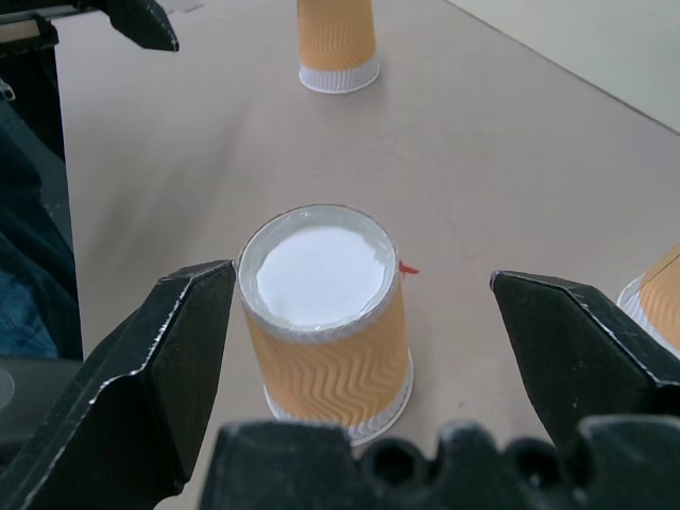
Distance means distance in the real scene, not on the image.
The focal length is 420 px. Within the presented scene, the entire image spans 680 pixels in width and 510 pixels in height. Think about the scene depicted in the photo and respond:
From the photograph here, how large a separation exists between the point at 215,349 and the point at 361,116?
28.3 centimetres

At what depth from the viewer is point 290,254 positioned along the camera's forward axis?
0.466 feet

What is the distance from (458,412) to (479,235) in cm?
10.7

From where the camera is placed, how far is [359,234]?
145 millimetres

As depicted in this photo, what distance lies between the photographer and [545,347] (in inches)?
3.20

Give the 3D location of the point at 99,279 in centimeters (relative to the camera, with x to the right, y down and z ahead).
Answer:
(-13.6, 1.5, 24.1)

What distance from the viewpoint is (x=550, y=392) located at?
7.9cm

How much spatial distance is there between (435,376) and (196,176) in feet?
0.691

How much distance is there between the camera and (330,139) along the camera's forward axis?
315 mm

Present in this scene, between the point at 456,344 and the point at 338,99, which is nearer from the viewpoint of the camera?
the point at 456,344

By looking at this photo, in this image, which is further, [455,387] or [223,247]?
[223,247]

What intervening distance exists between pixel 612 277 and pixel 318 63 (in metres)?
0.259

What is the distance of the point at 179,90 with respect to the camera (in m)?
0.383

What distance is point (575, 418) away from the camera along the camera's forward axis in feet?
0.236

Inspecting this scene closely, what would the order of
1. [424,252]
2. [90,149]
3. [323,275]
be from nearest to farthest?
[323,275]
[424,252]
[90,149]

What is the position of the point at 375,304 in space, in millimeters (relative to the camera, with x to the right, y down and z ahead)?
(13, 15, 130)

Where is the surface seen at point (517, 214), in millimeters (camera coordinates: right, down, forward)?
(110, -24, 252)

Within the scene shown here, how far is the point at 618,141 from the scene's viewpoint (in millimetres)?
286

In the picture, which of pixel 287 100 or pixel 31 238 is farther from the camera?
pixel 31 238

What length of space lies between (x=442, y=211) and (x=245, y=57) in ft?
0.917

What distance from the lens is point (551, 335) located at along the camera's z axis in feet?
0.260

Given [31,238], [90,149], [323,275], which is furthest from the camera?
[31,238]
